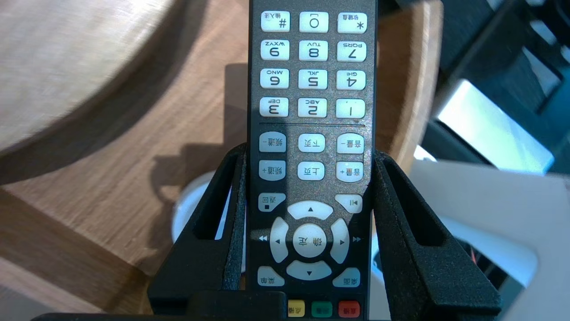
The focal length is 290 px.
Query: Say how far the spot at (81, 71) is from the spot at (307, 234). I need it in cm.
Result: Close to 13.3 centimeters.
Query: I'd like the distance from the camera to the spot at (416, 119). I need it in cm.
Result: About 18.4 centimeters from the camera.
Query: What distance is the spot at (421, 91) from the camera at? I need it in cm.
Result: It's about 18.0 centimeters away.
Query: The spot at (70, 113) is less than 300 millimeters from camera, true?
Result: yes
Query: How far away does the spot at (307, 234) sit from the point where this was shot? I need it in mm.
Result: The spot at (307, 234) sits about 88 millimeters away.
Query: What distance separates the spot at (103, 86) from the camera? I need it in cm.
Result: Depth: 14.1 centimeters.
